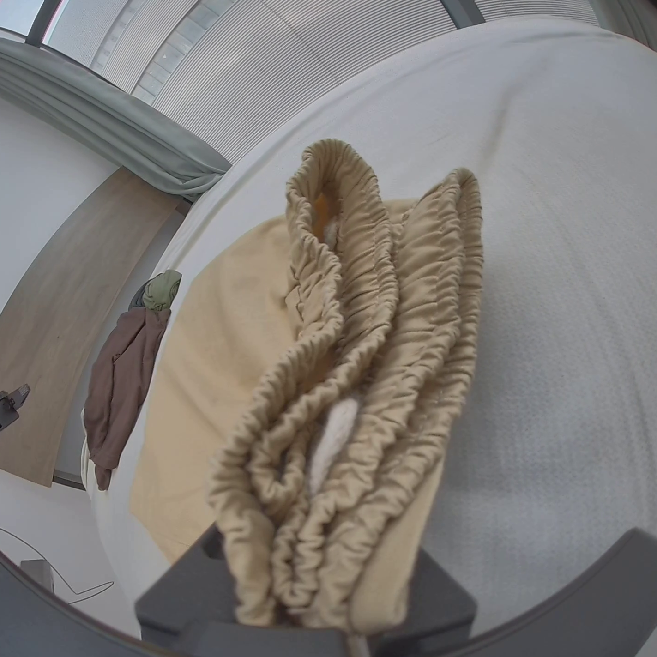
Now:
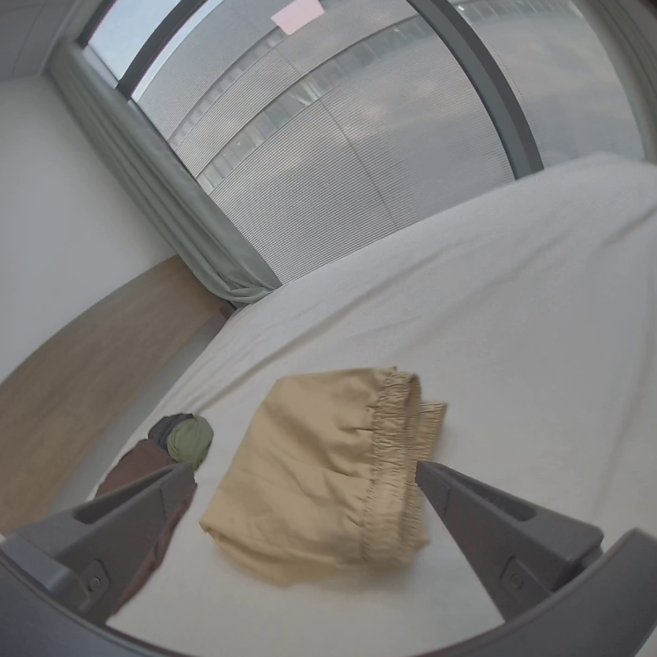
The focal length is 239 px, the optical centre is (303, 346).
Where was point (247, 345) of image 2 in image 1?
[205, 213]
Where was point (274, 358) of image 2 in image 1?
[227, 202]
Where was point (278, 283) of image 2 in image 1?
[228, 165]
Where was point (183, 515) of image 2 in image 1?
[160, 337]
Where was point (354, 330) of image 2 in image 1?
[291, 148]
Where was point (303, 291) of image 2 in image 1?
[252, 158]
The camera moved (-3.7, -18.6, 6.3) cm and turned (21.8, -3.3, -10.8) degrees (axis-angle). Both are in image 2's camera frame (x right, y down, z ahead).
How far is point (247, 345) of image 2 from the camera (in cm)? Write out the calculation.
Same point in image 1: (205, 213)
Lens distortion: too large to triangulate
Estimated depth: about 75.8 cm
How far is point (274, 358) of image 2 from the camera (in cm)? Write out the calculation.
Same point in image 1: (227, 202)
Lens distortion: too large to triangulate
Estimated depth: about 55.5 cm
